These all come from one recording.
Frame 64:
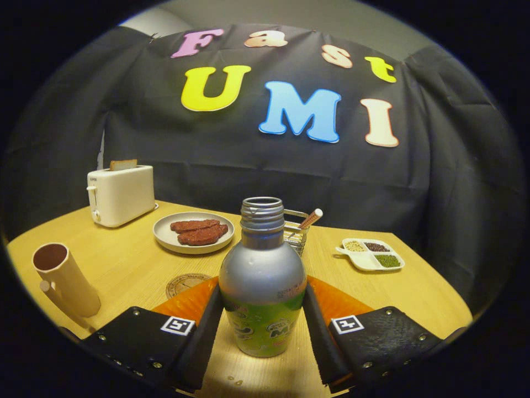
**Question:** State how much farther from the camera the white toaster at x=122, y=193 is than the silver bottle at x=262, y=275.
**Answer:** 281 mm

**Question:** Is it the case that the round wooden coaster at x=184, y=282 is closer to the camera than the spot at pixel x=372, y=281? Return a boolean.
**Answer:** True

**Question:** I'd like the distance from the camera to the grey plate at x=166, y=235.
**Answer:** 359 mm

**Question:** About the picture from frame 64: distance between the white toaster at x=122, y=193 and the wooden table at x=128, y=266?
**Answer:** 254 mm

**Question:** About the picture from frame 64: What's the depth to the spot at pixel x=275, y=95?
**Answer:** 626 mm

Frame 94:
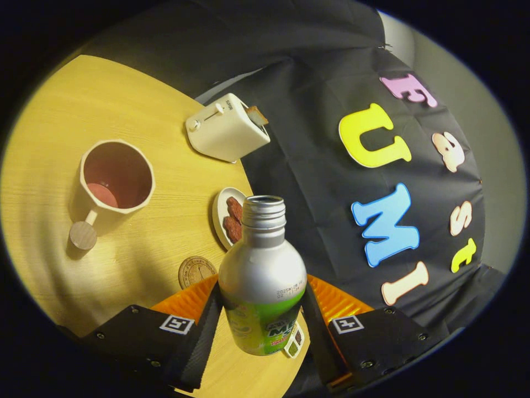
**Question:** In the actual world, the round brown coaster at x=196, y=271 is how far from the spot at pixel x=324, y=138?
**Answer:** 706 mm

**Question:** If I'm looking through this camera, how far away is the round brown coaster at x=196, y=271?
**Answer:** 261 mm

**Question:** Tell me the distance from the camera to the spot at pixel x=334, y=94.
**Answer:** 671 mm

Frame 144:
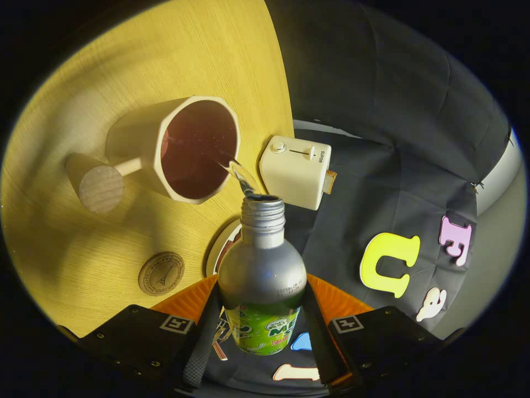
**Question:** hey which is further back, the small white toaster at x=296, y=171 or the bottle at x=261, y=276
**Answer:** The small white toaster

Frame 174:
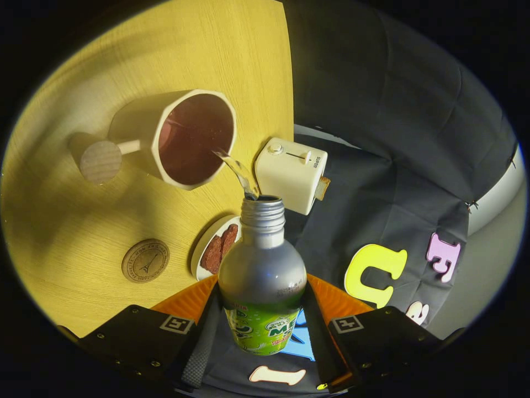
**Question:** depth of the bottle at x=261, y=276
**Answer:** 96 mm

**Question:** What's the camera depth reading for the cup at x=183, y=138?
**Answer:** 159 mm

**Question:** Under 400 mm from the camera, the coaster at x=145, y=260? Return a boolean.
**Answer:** True

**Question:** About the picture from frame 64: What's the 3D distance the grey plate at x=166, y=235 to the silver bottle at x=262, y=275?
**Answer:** 346 mm

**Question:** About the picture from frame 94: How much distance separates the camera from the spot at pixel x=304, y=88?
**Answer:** 707 mm

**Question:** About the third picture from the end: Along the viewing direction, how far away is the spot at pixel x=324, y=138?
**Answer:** 691 mm

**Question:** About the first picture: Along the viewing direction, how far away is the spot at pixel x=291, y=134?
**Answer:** 652 mm

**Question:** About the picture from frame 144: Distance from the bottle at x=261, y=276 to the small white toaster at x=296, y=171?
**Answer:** 340 mm

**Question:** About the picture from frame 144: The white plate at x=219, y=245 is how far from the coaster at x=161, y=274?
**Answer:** 131 mm

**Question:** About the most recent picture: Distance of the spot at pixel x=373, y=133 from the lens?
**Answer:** 764 mm

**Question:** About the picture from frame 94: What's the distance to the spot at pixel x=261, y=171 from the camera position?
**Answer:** 756 mm

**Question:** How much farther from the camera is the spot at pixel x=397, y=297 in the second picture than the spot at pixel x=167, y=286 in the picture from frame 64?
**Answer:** 357 mm

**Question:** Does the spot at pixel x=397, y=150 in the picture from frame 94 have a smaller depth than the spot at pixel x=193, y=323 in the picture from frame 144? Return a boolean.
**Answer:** False

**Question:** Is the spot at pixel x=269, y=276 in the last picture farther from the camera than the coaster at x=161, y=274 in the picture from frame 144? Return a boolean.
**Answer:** False

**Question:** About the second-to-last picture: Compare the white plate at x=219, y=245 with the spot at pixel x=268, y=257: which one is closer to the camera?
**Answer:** The spot at pixel x=268, y=257

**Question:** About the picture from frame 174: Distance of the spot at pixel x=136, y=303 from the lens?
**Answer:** 209 mm

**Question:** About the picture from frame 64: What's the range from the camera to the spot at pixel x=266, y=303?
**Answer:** 92 mm

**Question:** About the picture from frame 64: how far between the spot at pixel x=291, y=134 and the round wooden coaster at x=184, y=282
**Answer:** 646 mm

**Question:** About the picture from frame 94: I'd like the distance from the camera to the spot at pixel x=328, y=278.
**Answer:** 679 mm

